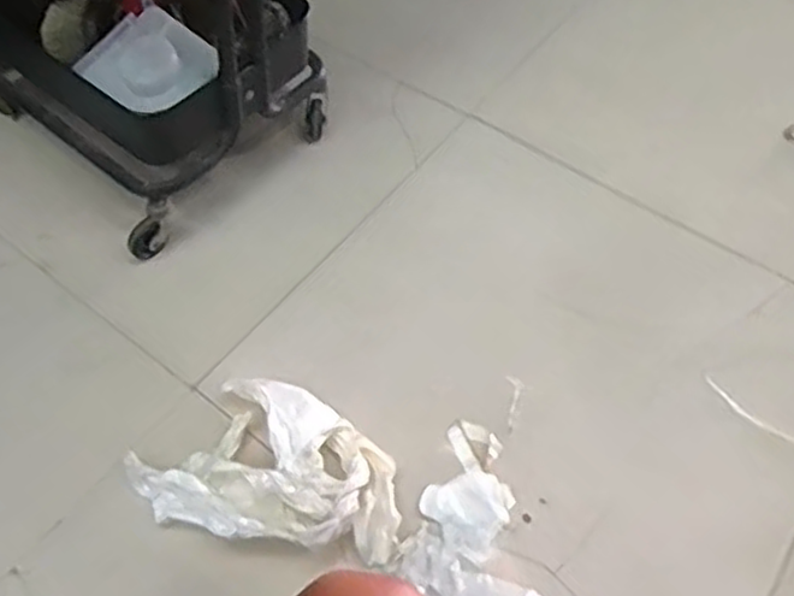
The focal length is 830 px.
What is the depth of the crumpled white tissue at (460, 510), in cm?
88.0
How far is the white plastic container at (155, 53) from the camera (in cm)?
106.3
